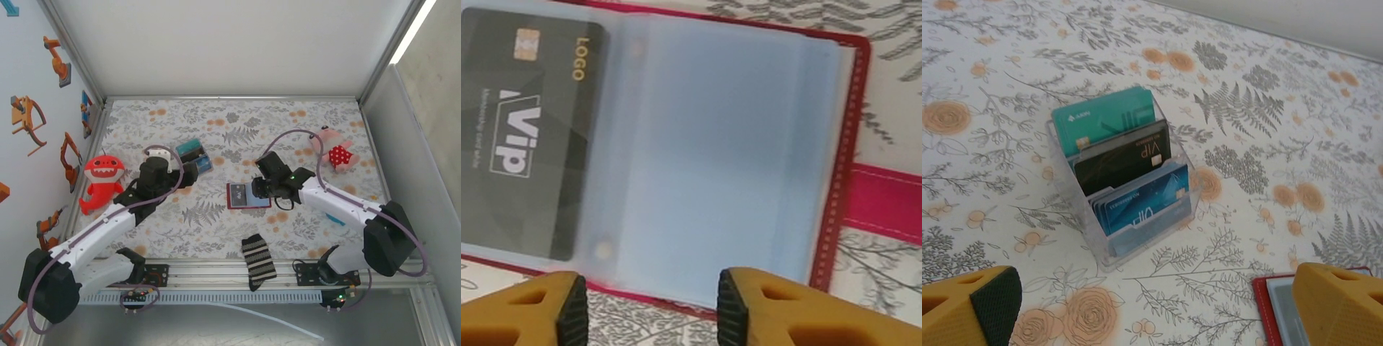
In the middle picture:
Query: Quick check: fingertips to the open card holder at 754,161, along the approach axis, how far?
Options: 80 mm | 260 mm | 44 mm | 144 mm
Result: 80 mm
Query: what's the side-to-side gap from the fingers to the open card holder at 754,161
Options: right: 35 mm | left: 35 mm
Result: right: 35 mm
